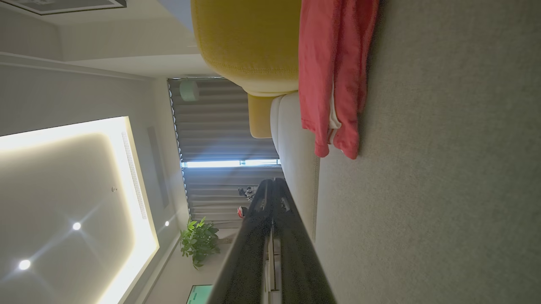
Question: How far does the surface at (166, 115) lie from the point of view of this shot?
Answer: 365 centimetres

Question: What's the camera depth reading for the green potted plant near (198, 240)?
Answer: 348 centimetres

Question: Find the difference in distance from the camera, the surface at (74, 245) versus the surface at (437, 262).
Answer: 202 centimetres

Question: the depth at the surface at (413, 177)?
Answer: 16 centimetres

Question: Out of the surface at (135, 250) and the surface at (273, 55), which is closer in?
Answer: the surface at (273, 55)

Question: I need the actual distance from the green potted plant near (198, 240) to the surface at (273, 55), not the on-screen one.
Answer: 354 centimetres

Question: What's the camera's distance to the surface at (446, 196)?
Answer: 14 centimetres

